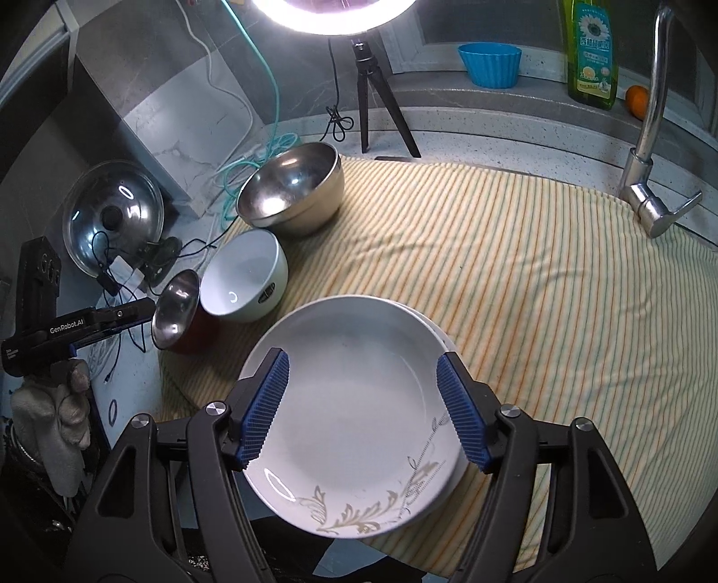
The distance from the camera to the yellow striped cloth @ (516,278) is 22.3 cm.
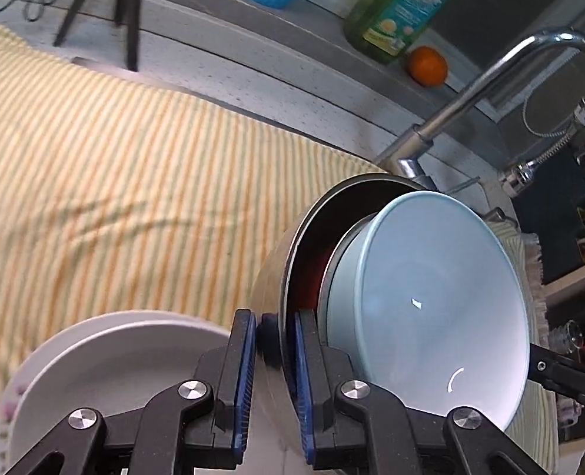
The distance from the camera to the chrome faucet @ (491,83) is 31.7 cm.
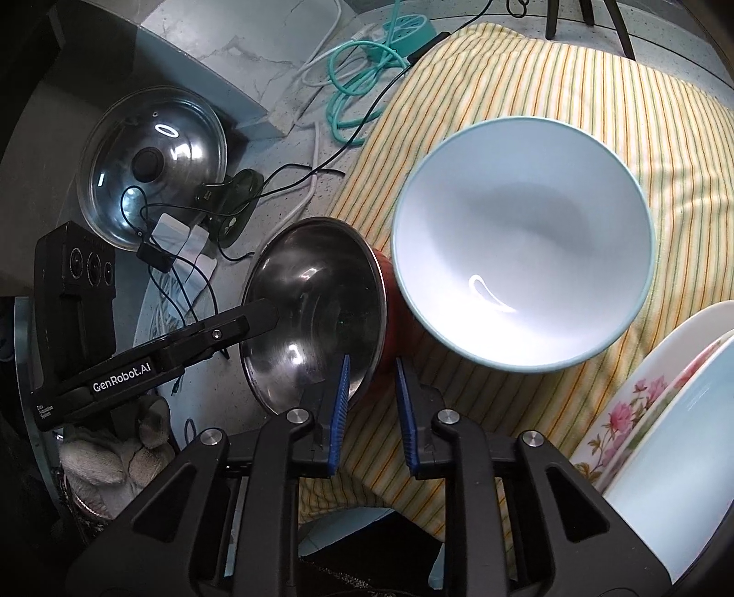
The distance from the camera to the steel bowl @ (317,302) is 17.1 cm.
